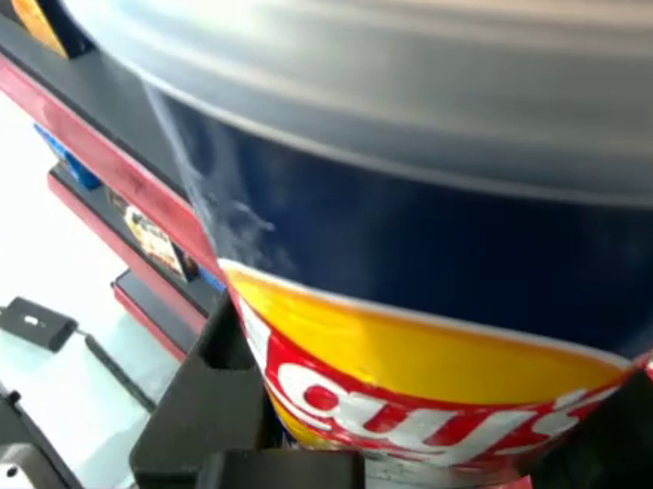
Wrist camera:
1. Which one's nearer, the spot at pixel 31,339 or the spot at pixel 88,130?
the spot at pixel 88,130
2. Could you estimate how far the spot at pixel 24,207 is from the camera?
1.70 meters
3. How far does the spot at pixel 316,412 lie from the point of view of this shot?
0.07 meters
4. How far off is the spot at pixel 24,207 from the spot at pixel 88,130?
1.46 meters
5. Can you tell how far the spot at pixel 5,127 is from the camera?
1.94 meters
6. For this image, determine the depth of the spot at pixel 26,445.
0.41 meters
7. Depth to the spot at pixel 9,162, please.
1.84 meters
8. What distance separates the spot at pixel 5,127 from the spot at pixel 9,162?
0.20 meters
